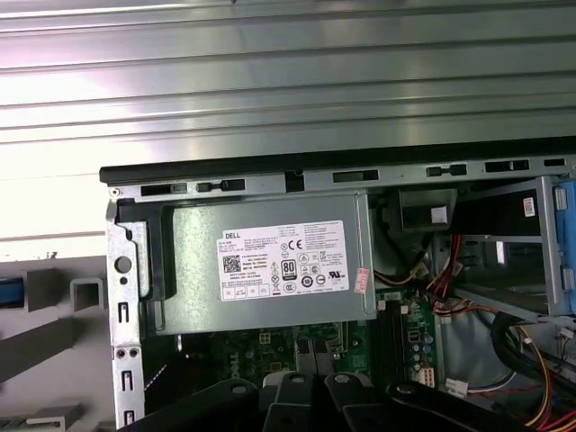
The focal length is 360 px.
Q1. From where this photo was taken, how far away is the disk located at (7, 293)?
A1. It's roughly 310 millimetres from the lens.

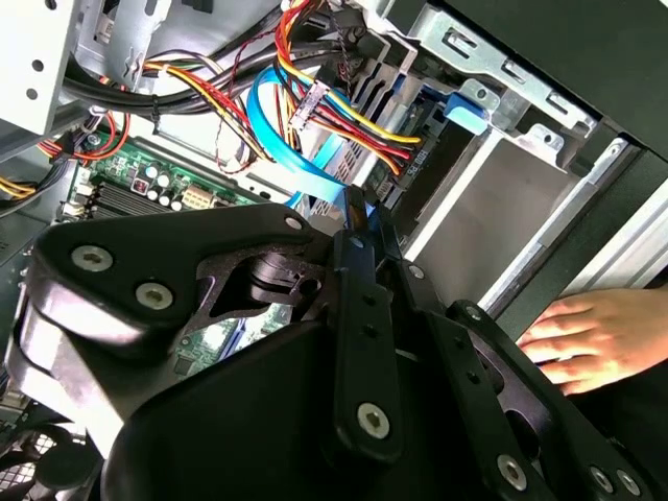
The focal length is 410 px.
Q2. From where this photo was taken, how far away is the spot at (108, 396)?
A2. It's roughly 64 millimetres from the lens.

